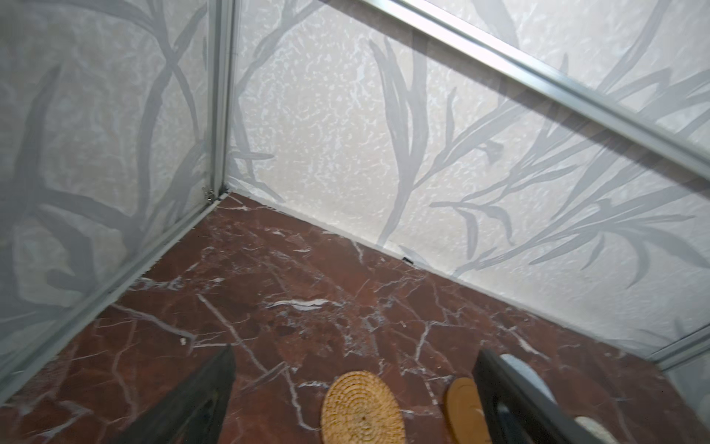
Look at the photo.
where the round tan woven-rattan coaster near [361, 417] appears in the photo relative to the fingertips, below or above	below
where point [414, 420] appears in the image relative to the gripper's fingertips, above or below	below
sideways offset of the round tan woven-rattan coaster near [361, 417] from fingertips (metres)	0.011 right
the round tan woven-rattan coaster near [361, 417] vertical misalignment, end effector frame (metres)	0.249 down
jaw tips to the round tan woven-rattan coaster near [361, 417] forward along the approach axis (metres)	0.111
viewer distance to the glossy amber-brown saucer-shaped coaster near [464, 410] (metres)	0.353
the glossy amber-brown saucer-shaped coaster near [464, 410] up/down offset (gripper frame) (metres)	0.296 down
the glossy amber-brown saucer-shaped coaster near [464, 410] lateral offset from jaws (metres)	0.160 right
